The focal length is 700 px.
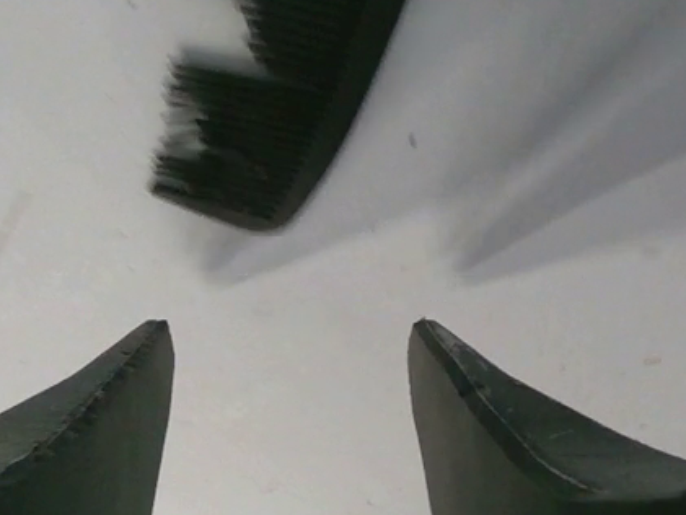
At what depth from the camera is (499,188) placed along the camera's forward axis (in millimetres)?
144

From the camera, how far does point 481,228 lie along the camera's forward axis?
0.151m

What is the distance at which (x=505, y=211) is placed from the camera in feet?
0.486

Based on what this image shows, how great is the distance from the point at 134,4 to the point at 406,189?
6.3 cm

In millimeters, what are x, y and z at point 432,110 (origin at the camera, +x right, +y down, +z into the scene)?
(16, -28, 133)

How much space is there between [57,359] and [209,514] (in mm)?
76

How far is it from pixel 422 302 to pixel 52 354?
0.297ft

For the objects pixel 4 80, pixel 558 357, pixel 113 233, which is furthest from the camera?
pixel 558 357

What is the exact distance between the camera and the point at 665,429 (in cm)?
19.7

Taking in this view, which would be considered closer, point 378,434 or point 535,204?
point 535,204

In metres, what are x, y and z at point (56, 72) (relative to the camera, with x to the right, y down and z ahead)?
(-0.052, -0.034, 0.123)

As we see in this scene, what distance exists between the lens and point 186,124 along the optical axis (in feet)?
0.431

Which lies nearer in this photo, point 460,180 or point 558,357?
point 460,180

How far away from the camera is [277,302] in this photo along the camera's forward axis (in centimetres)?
16.1

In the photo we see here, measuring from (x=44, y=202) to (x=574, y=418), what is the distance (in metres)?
0.108

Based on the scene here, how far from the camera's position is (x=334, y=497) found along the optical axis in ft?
0.691

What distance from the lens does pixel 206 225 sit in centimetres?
14.6

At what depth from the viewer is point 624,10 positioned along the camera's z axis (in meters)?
0.123

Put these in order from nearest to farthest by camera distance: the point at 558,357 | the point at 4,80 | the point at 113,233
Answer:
the point at 4,80, the point at 113,233, the point at 558,357

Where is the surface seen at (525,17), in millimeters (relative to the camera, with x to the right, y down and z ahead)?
(31, -41, 122)

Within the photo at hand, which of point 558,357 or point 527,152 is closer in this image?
point 527,152

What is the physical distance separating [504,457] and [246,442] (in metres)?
0.121

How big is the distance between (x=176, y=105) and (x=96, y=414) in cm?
6.3
